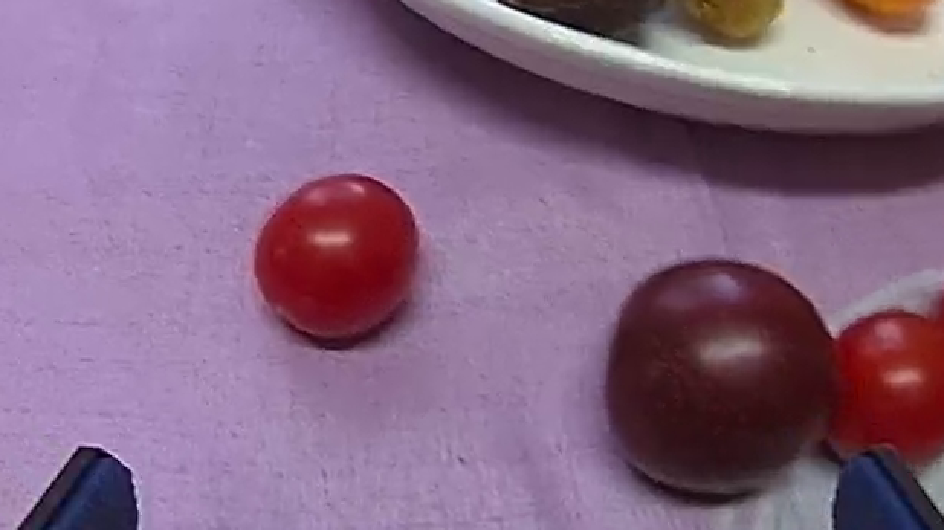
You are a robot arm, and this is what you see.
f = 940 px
What's the red tomato seen at (339, 246)'s width? [cm]

2.9 centimetres

Depth of the red tomato seen at (339, 246) from the viewer? [cm]

16.2 centimetres

